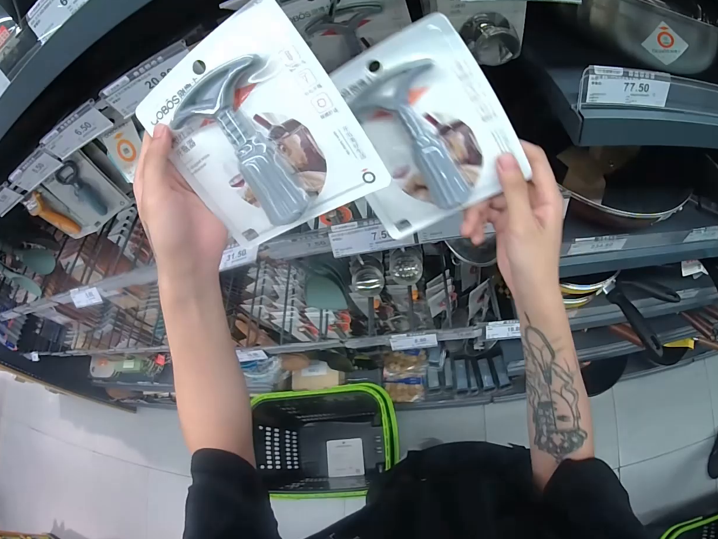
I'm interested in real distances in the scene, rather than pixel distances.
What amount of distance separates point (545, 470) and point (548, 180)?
0.312m

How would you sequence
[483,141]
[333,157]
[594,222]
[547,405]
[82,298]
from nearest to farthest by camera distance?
[333,157] → [483,141] → [547,405] → [594,222] → [82,298]

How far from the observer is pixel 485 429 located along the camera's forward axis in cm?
133.6

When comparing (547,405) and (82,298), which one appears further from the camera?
(82,298)

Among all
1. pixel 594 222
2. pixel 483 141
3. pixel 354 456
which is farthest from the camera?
pixel 354 456

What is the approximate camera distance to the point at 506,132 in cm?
27.6

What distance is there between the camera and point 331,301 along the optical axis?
84.1cm

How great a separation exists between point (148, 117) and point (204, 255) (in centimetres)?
12.7

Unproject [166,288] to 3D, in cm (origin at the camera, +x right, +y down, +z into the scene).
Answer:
(-15.6, 1.3, 26.6)

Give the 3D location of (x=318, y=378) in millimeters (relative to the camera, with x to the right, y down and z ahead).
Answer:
(-166, 442, 1430)

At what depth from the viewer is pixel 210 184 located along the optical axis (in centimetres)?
27.3

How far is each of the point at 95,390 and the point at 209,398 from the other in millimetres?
2040

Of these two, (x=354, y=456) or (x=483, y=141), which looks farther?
(x=354, y=456)

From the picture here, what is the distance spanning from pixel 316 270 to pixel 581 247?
1.735 ft

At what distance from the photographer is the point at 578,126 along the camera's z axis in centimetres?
27.1

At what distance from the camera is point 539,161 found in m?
0.281

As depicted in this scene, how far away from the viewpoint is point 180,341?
0.975ft

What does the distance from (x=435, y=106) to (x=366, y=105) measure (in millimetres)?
58

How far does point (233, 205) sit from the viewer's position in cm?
28.5

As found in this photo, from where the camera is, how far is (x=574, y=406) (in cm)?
30.9

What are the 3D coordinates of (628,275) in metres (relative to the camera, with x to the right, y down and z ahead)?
(0.602, 0.000, 0.646)

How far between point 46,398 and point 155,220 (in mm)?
3105

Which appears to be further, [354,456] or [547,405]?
[354,456]
